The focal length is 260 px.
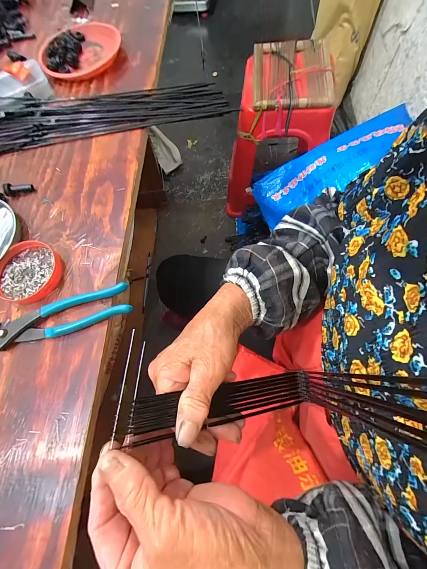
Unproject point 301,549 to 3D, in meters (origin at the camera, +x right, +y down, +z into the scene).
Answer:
(0.056, 0.168, 0.162)

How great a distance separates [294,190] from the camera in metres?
0.802

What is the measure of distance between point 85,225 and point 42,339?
6.18 inches

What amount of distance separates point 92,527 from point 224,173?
4.702 feet

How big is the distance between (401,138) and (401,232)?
9.8cm

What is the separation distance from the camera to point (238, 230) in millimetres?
1191

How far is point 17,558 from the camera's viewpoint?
0.229 metres

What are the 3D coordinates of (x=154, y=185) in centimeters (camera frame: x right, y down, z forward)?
(-28.3, -47.5, 122.7)

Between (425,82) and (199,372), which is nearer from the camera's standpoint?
(199,372)

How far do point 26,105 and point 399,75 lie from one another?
132.5cm

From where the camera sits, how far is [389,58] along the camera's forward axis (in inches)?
42.12

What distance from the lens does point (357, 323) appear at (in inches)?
8.28

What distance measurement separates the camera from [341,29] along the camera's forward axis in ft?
3.682

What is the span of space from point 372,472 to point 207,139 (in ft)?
5.141

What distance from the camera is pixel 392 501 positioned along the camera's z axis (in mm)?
173

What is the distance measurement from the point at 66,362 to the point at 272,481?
30.9 cm

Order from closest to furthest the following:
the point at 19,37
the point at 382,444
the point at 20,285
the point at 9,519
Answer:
the point at 382,444, the point at 9,519, the point at 20,285, the point at 19,37

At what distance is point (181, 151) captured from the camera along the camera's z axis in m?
1.427

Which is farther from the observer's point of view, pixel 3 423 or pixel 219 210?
pixel 219 210

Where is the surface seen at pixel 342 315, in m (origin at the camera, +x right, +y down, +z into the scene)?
(0.116, 0.028, 0.231)

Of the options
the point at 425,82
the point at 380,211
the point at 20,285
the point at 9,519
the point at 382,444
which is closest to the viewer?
the point at 382,444

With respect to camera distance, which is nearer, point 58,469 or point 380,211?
point 380,211

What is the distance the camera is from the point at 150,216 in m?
1.226
